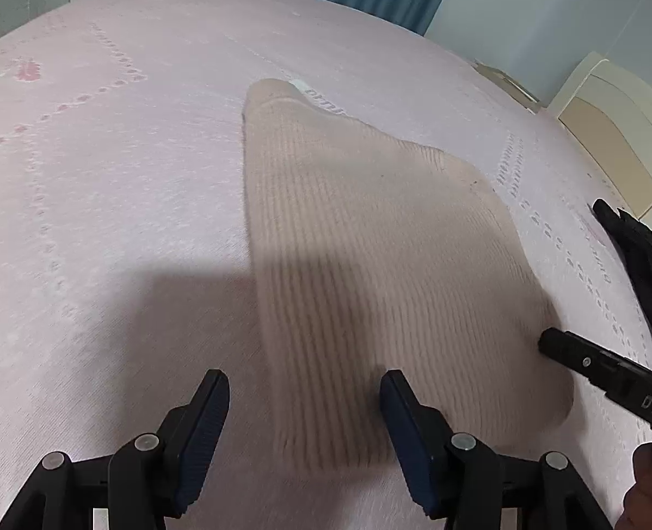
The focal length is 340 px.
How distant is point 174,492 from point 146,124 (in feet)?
0.946

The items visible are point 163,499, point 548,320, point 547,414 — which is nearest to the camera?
point 163,499

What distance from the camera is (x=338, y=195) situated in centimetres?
19.4

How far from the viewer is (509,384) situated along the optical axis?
159 mm

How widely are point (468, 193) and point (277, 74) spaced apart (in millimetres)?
289

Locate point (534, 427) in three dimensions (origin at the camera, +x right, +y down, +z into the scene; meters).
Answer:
(0.127, 0.093, 0.155)

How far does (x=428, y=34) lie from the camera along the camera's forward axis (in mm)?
1668

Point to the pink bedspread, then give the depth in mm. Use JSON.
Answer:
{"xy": [54, 218], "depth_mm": 166}

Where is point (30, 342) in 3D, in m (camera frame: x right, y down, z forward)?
(-0.152, 0.037, 0.120)

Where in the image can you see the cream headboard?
(637, 143)

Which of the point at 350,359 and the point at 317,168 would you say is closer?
the point at 350,359

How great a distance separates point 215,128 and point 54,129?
15.7 cm

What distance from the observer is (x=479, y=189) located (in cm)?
27.0

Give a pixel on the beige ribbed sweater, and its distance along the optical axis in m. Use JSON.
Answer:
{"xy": [364, 262], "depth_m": 0.166}

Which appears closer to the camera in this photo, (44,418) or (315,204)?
(44,418)

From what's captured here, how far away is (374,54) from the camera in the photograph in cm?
62.9

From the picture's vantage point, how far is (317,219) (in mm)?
176

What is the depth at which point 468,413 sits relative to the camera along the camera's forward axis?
14.1 cm

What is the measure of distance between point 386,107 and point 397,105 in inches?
1.32

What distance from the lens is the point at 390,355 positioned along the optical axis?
0.141 meters
